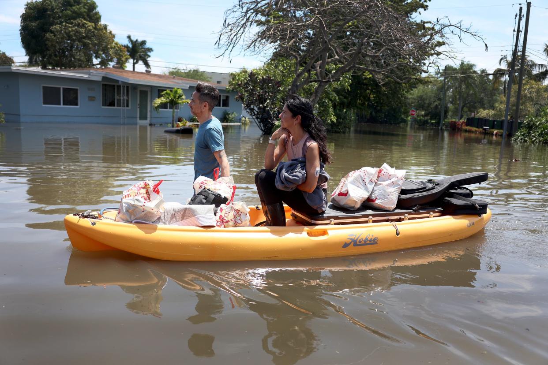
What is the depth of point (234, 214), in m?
4.773
